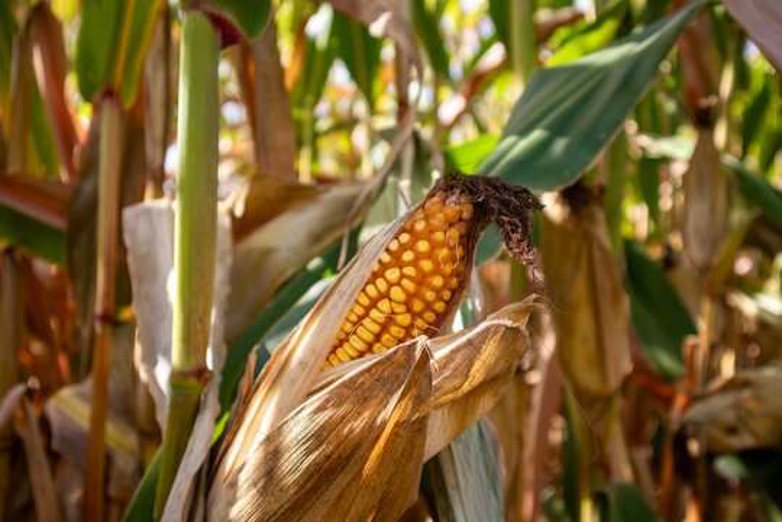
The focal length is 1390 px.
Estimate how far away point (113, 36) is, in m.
1.038
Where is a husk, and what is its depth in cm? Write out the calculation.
Position in the image: (585, 299)
Edges: (571, 200), (603, 398)
Size in the image = √((603 − 571)² + (398 − 200)²) = 201 px
Actual size ≈ 15.8 cm
Distance from the camera = focal length × actual size / size in the image = 1390 × 15.8 / 201 = 109.3 cm
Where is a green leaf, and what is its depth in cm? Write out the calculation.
Position in the image: (656, 312)
Edges: (632, 241), (678, 377)
Size in the image = √((678 − 632)² + (377 − 241)²) = 144 px
Actual size ≈ 14.2 cm
Distance from the camera = focal length × actual size / size in the image = 1390 × 14.2 / 144 = 137.1 cm
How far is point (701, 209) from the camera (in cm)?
130.0
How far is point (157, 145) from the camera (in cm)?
111.2
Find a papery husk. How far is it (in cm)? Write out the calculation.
Position in the image: (341, 299)
Edges: (216, 473), (523, 189)
Size in the image = √((523 − 216)² + (473 − 189)²) = 418 px
Actual size ≈ 22.0 cm
Distance from the camera = focal length × actual size / size in the image = 1390 × 22.0 / 418 = 73.2 cm
